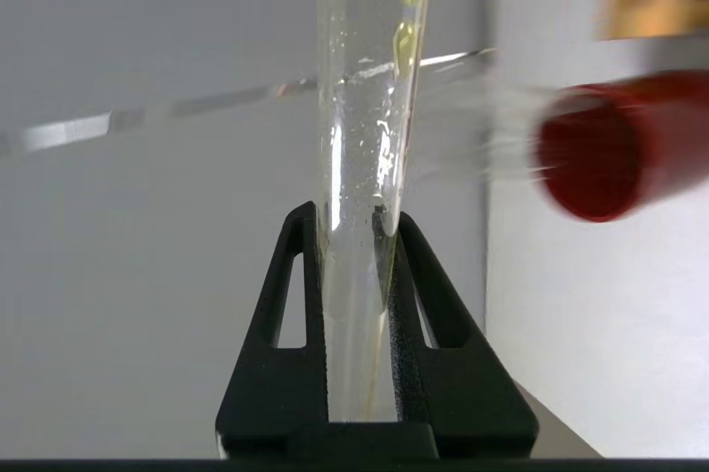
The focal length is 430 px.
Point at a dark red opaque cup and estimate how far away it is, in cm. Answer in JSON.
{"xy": [601, 162], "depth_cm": 27.8}
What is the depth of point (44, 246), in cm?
34.0
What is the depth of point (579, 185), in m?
0.277
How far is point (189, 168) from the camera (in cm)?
36.1
